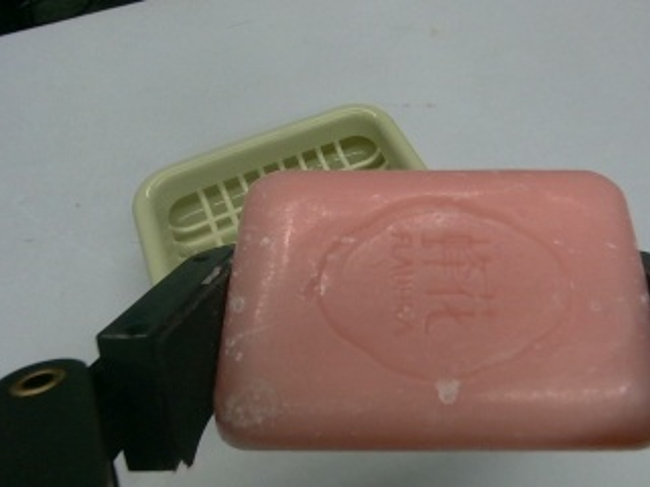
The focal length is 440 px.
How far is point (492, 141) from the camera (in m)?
0.246
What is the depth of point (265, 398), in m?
0.068
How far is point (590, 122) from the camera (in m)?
0.253
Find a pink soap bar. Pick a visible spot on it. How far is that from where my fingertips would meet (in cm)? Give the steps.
Where the fingertips would meet: pixel (419, 273), depth ≈ 11.4 cm
Pink soap bar: pixel (439, 323), depth ≈ 7.2 cm
Forward = object depth - fingertip depth = 7.2 - 11.4 = -4.2 cm
Right of the fingertips ≈ 0.0 cm
Down from the fingertips ≈ 0.6 cm
Distance = sqrt(forward^2 + right^2 + down^2) = sqrt((-4.2)^2 + 0.0^2 + 0.6^2) = 4.2 cm
